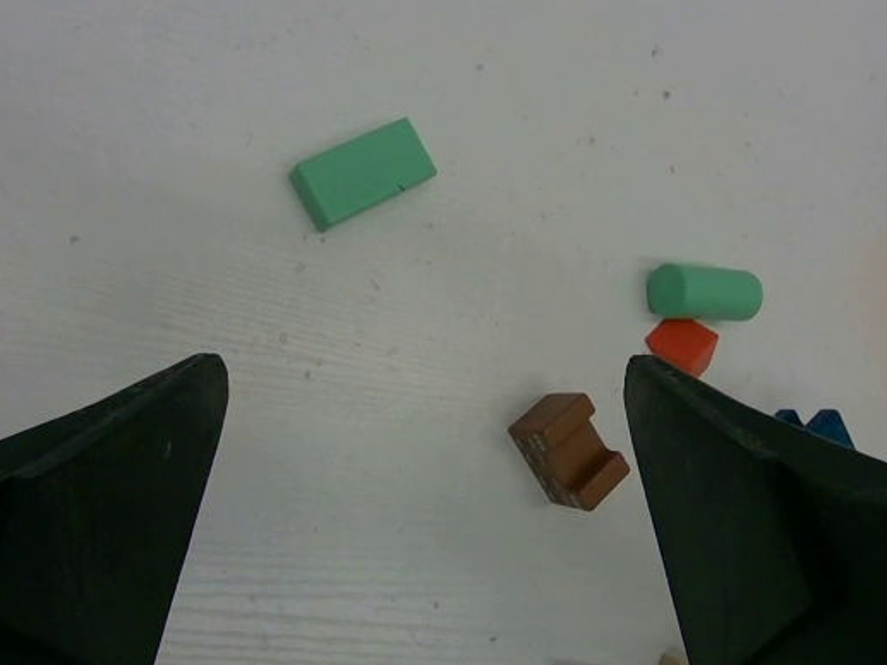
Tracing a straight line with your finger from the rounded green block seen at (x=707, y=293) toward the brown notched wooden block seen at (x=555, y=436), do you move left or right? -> left
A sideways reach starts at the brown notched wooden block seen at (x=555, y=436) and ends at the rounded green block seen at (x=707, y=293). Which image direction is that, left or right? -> right
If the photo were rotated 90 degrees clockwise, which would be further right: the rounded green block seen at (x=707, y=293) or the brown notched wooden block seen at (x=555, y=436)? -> the rounded green block
